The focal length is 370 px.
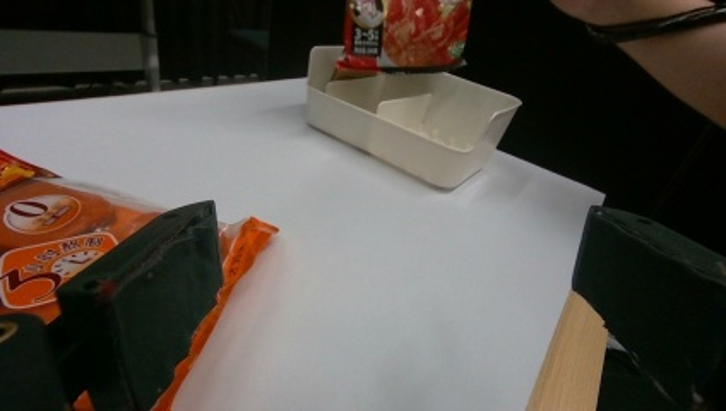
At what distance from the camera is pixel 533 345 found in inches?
9.52

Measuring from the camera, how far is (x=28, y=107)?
14.20 inches

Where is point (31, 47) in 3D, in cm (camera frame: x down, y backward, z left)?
(-57.4, -133.5, 119.7)

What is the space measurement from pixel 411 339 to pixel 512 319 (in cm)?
8.2

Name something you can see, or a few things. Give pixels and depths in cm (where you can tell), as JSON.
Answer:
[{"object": "tray", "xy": [411, 120]}, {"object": "packet", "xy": [403, 29], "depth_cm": 40.1}]

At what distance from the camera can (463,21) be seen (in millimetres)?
412

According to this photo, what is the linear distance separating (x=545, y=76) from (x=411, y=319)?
54.0 centimetres

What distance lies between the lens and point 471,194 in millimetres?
410

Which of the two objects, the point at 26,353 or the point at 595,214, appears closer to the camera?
the point at 26,353

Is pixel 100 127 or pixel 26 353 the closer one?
pixel 26 353

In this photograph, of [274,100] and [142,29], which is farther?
[142,29]

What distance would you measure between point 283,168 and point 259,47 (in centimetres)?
146.4

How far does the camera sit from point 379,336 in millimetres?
221

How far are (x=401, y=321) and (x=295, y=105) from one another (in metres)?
0.39

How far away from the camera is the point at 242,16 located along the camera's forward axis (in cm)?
232.6

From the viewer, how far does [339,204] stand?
13.23 inches

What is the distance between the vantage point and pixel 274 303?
0.23 metres

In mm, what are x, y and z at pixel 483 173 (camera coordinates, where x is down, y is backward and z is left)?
(-40, -466, -151)
